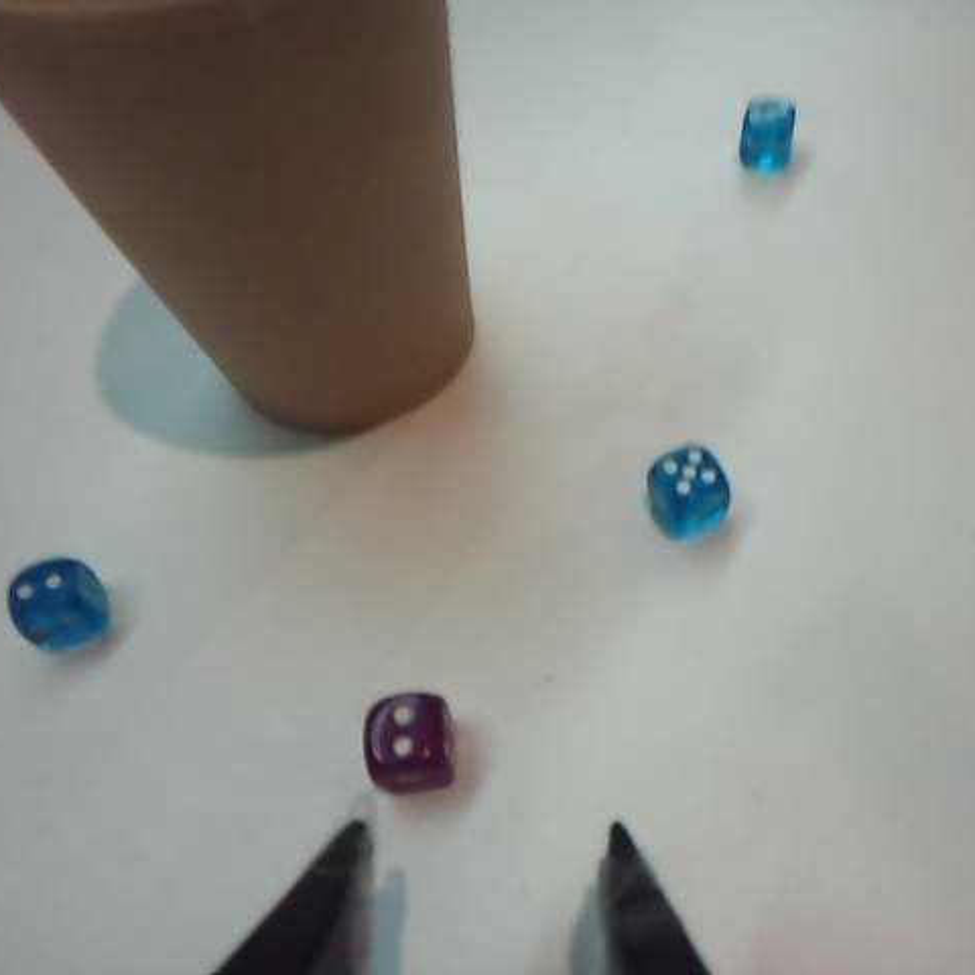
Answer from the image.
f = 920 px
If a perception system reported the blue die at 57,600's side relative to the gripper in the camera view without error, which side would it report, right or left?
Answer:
left
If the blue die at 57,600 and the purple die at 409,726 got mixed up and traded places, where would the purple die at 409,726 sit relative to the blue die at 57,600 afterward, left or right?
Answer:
left
